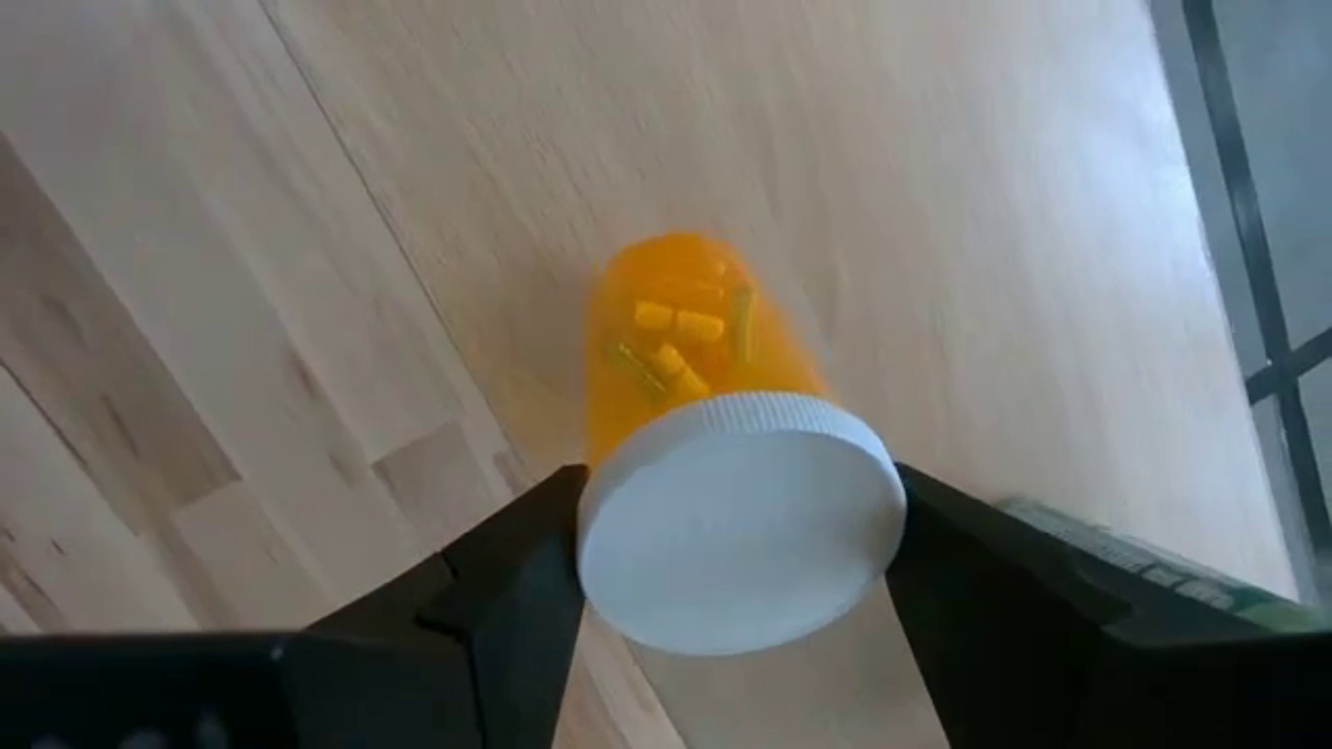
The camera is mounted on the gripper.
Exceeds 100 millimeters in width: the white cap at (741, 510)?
No

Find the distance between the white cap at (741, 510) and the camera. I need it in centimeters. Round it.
Around 9 centimeters

